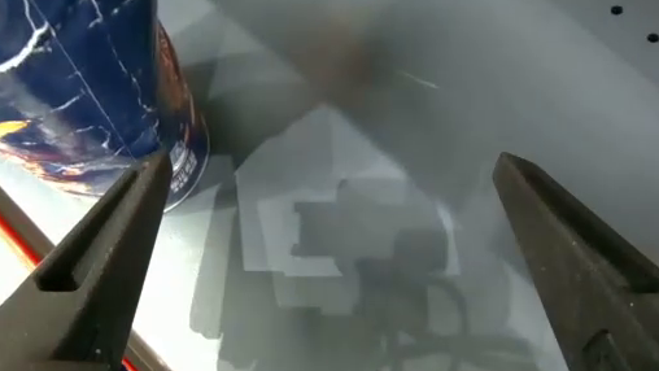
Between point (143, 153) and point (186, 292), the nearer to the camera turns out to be point (143, 153).
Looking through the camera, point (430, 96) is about nine inches away.
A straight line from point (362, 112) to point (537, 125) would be four inches long.
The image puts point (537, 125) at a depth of ten inches.
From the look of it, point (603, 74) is ten inches from the camera.
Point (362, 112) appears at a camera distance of nine inches.
